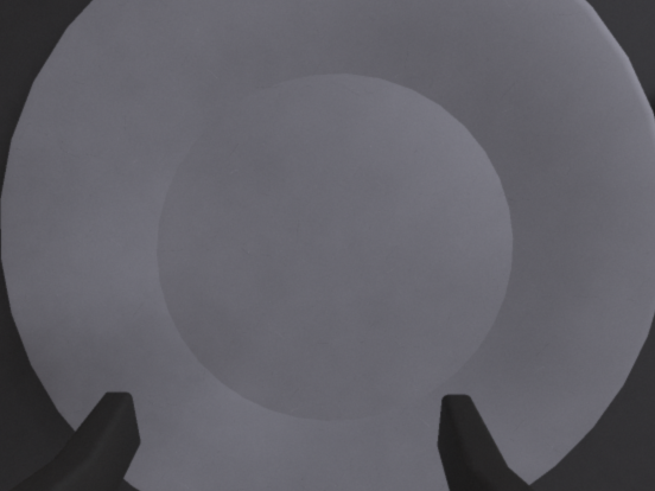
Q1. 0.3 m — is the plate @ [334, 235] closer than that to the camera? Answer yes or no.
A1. yes

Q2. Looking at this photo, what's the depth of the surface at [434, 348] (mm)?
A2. about 227 mm

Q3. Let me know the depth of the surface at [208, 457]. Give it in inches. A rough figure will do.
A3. about 9 in

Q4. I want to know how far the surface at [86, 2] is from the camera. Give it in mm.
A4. about 195 mm

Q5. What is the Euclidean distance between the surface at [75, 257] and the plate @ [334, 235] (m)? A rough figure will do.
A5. about 0.10 m

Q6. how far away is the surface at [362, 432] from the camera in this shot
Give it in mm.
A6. about 232 mm

